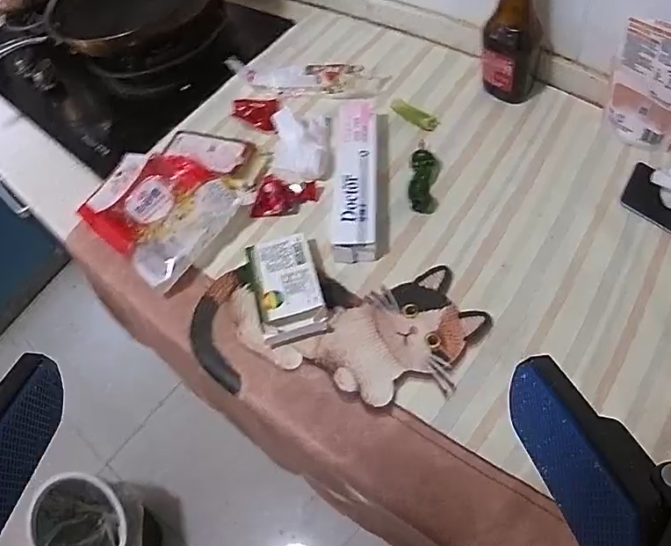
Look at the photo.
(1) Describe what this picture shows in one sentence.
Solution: A kitchen counter with a patterned covering holds boxes, wrappers, green scraps and a brown bottle, with a pan on a stove at the upper left and gripper jaws at the lower edges.
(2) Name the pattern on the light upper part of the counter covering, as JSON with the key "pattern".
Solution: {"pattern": "stripes"}
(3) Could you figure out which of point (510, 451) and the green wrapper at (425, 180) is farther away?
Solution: green wrapper at (425, 180)
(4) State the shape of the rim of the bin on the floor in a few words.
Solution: Round.
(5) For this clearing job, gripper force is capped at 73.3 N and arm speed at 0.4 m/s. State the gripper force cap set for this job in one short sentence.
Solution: The gripper force cap is 73.3 N.
